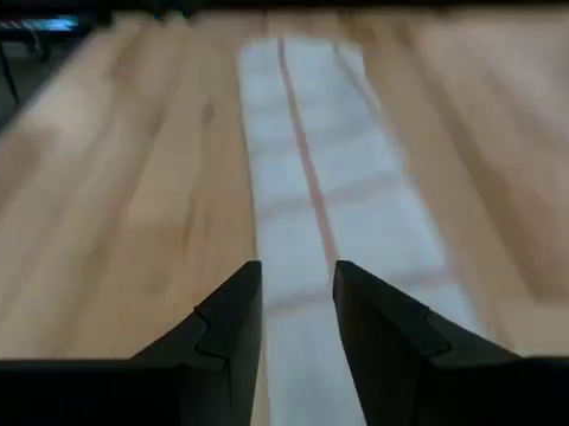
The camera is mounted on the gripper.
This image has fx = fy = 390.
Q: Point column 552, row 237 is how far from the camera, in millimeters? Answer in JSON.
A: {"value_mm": 276}
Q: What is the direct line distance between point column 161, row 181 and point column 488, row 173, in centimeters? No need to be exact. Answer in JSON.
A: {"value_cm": 27}
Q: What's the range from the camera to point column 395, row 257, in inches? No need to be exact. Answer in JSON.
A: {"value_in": 10}
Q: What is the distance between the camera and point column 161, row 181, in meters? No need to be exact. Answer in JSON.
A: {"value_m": 0.32}
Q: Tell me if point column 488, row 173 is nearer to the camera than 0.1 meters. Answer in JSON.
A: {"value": false}
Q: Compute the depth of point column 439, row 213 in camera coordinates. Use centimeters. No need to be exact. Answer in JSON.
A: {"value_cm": 29}
